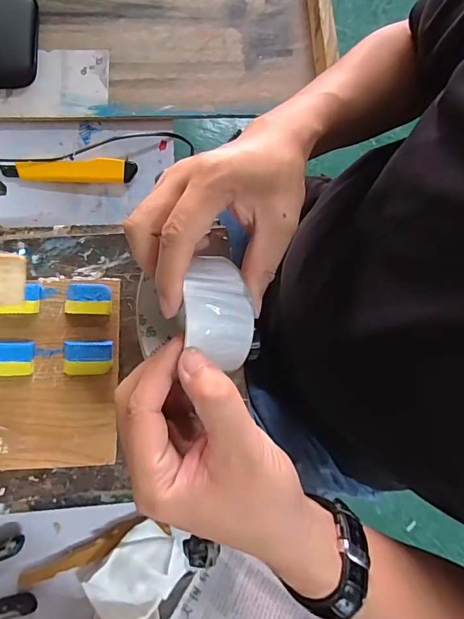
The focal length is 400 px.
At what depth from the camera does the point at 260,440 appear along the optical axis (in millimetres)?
243

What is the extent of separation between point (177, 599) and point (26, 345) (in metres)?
0.28

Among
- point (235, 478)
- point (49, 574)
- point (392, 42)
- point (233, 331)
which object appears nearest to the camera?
point (235, 478)

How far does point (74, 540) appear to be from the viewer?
431 mm

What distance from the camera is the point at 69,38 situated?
0.43 metres

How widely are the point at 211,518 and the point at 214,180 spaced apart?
0.18m

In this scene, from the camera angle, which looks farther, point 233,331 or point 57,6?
point 57,6

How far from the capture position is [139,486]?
0.756 feet

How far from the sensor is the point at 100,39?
1.444 ft

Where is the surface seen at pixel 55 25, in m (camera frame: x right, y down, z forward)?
(-0.233, -0.376, 0.427)

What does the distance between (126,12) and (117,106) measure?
0.14 metres

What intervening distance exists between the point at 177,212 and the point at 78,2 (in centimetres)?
44.5

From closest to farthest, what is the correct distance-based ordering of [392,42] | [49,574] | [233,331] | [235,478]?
[235,478] < [233,331] < [392,42] < [49,574]

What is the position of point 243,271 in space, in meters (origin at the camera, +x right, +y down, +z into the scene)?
(0.004, -0.029, 0.266)

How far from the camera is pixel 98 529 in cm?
43.5

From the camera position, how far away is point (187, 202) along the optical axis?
226 mm

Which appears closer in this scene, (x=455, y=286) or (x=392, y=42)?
(x=455, y=286)

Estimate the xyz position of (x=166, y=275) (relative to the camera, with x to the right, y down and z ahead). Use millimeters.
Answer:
(-41, -23, 231)

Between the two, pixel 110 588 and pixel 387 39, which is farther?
pixel 110 588

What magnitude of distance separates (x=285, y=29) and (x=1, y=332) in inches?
19.99

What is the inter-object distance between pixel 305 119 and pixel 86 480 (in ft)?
1.17

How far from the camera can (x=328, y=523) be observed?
290mm

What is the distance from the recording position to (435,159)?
265mm
